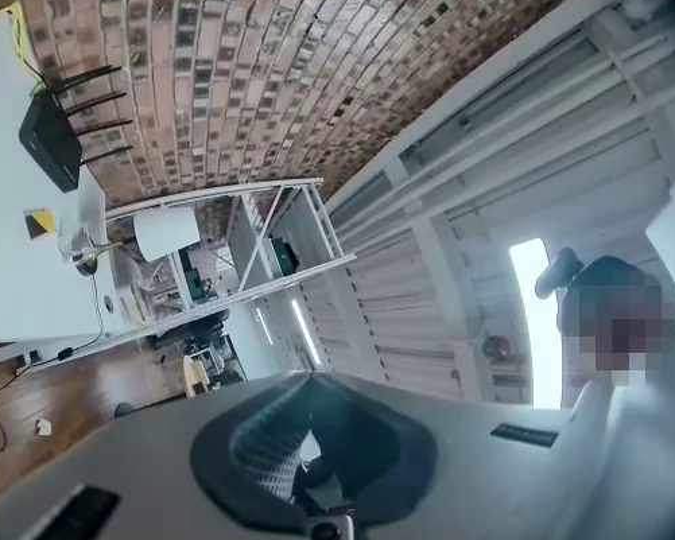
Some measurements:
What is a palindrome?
A palindrome is a word or phrase that reads the same forwards and backwards, such as "level".
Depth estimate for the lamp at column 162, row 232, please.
about 0.51 meters
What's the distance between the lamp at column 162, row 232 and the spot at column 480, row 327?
about 2.62 meters
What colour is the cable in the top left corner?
Yellow
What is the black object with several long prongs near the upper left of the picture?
A Wi-Fi router
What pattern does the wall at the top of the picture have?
It has a brick pattern, with reddish-brown bricks and some darker ones mixed in.
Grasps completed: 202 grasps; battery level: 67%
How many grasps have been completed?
202 grasps
